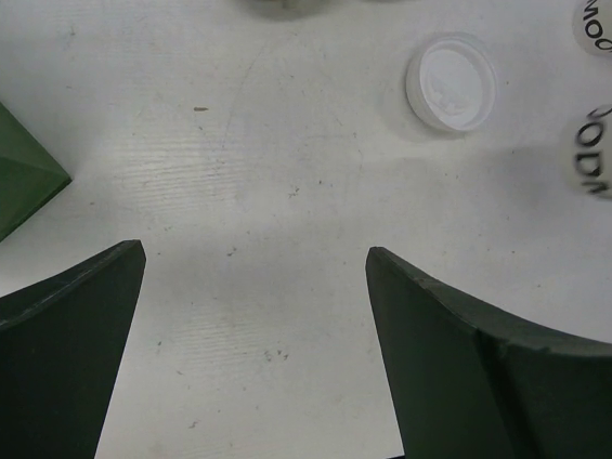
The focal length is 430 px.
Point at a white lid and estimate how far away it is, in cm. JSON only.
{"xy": [451, 79], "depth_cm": 40.4}
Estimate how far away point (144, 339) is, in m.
0.37
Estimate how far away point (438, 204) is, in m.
0.42
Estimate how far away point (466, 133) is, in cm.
42.8
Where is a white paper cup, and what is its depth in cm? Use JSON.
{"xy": [596, 14], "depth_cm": 42.6}
